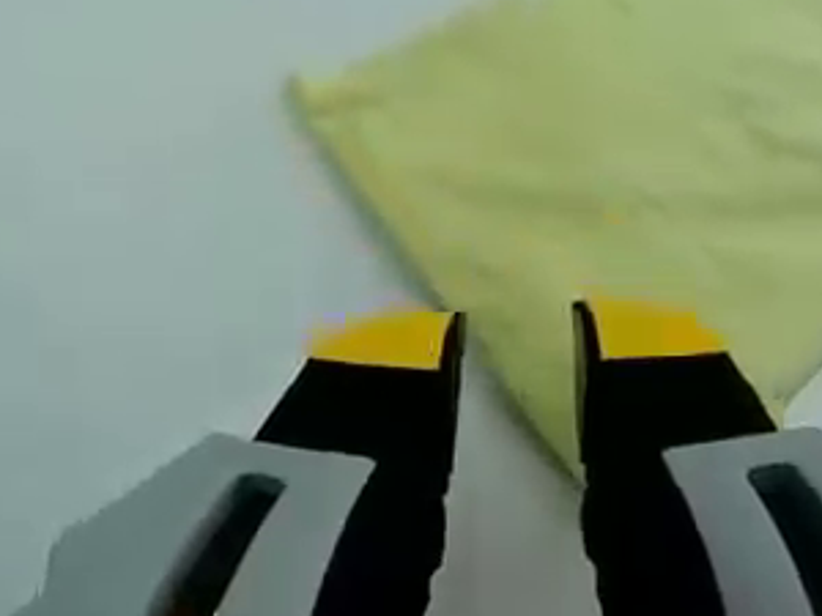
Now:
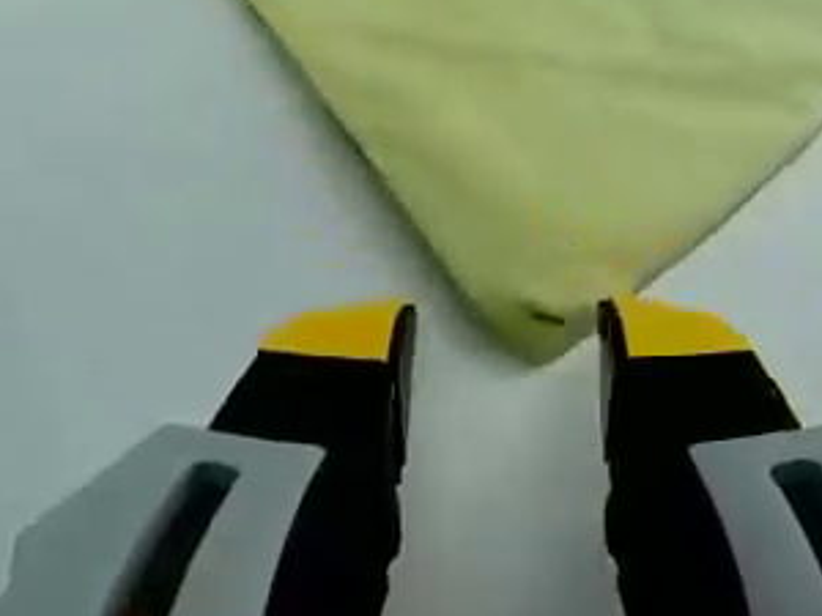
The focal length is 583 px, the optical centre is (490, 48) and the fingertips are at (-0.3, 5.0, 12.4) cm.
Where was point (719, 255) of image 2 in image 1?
[821, 398]
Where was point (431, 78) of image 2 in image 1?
[526, 228]
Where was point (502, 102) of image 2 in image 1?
[600, 250]
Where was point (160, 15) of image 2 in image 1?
[244, 171]
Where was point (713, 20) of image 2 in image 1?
[811, 117]
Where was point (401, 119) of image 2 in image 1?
[497, 282]
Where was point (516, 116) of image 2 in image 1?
[614, 264]
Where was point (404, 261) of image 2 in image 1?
[507, 435]
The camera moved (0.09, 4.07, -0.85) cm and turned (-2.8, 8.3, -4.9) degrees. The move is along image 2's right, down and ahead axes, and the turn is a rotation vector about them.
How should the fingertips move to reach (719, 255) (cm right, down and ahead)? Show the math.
Match in image 1: (821, 398)
Lens distortion: too large to triangulate
Depth: about 15.2 cm
Right of the camera: about 6.6 cm
Down from the camera: about 6.0 cm
Offset = (right, down, depth) - fingertips = (6.6, 6.0, 15.2) - (-0.3, 5.0, 12.4) = (6.9, 1.0, 2.8) cm
Between the fingers? no
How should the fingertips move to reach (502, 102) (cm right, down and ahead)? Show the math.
Match in image 1: (600, 250)
Lens distortion: too large to triangulate
Depth: about 18.6 cm
Right of the camera = (x - centre x) * depth / focal length = (502 - 490) * 18.6 / 583 = 0.4 cm
Down from the camera = (y - centre y) * depth / focal length = (102 - 48) * 18.6 / 583 = 1.7 cm
Offset = (right, down, depth) - fingertips = (0.4, 1.7, 18.6) - (-0.3, 5.0, 12.4) = (0.7, -3.3, 6.2) cm
Between the fingers? no
